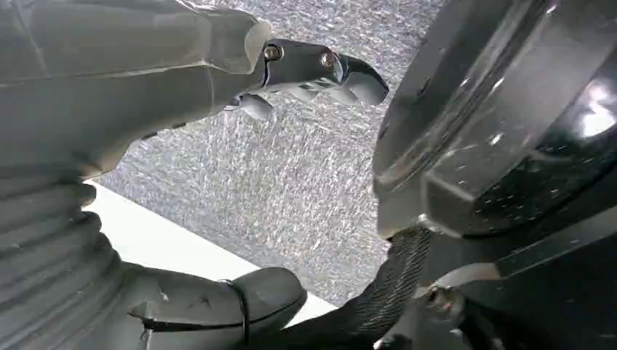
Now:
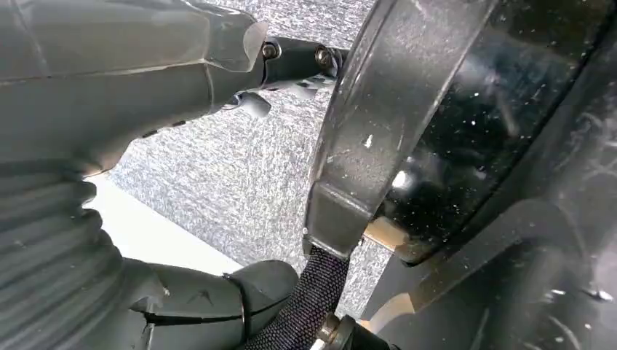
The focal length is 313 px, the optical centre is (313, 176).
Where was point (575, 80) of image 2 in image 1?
out of view
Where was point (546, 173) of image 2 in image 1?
out of view
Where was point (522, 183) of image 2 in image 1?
on the gripper
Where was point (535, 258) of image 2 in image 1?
out of view
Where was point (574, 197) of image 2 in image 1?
out of view
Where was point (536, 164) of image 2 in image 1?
out of view
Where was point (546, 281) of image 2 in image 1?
out of view
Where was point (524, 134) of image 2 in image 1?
out of view
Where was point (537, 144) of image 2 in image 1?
out of view
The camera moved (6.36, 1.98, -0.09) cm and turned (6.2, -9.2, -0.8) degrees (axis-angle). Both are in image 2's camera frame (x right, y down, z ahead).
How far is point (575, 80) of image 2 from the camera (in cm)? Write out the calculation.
Match in image 1: out of view, so can't triangulate
Depth ≈ 6.5 cm
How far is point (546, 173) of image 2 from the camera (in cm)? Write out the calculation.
Match in image 1: out of view, so can't triangulate
Depth ≈ 5.8 cm
